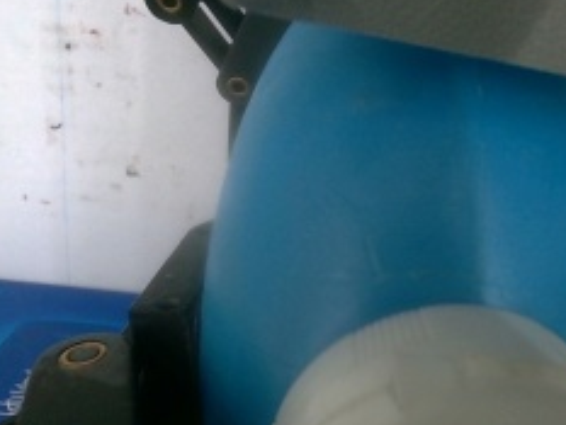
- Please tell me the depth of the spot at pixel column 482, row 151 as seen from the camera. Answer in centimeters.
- Its depth is about 6.7cm.
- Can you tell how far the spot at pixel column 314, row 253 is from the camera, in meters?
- I'd say 0.071m.
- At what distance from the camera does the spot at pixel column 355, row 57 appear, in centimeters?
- The depth is 7.4cm.
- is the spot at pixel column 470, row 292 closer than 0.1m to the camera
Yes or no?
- Yes
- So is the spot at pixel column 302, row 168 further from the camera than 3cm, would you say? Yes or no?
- Yes
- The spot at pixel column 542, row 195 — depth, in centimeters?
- About 6.8cm.
